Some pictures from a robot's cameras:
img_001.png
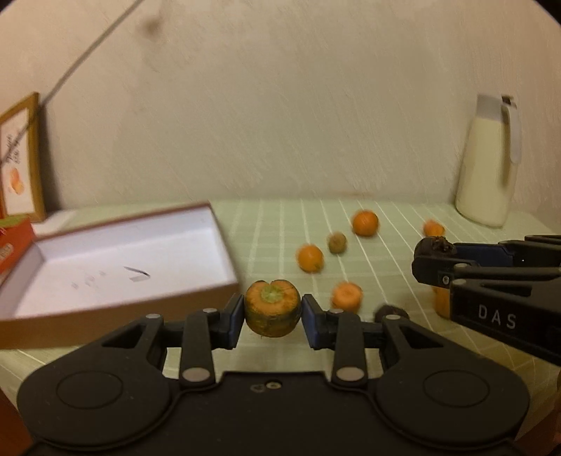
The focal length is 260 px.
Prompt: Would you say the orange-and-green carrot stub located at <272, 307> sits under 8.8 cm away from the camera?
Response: no

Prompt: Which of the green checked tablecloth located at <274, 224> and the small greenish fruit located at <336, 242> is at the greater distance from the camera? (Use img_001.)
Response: the green checked tablecloth

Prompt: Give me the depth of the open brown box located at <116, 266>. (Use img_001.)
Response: 31 cm

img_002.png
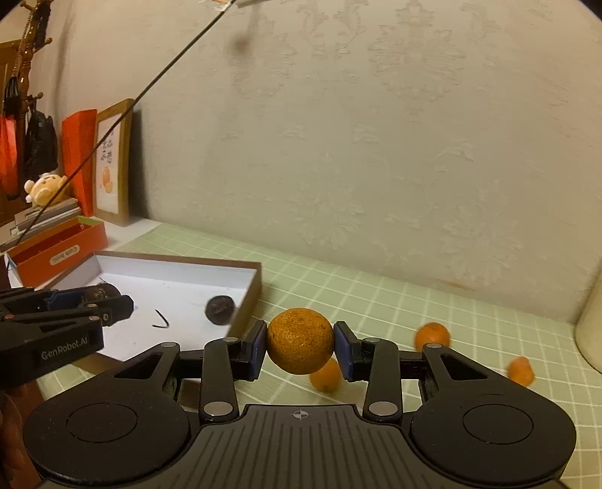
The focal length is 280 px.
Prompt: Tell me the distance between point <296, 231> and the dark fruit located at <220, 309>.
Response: 24 cm

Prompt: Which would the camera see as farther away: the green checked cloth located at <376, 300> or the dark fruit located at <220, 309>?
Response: the green checked cloth

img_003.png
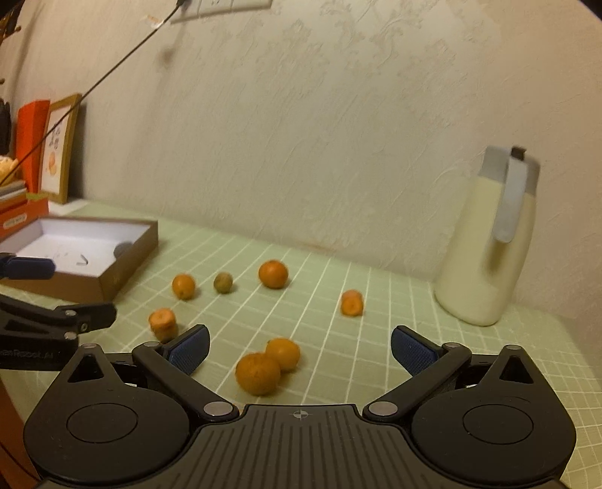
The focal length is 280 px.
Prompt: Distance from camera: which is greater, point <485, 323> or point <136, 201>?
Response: point <136, 201>

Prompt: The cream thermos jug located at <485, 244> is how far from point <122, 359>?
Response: 41 cm

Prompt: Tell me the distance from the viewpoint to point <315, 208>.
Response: 53 cm

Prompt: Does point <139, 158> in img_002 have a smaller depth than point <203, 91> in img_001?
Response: no

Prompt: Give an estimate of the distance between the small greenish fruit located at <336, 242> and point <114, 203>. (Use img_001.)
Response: 53 cm

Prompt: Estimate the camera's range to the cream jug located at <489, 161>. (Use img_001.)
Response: 36 cm

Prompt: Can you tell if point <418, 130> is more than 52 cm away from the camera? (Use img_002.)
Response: no

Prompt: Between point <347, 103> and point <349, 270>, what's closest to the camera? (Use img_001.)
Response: point <349, 270>

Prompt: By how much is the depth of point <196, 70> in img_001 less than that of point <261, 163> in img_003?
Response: 11 cm

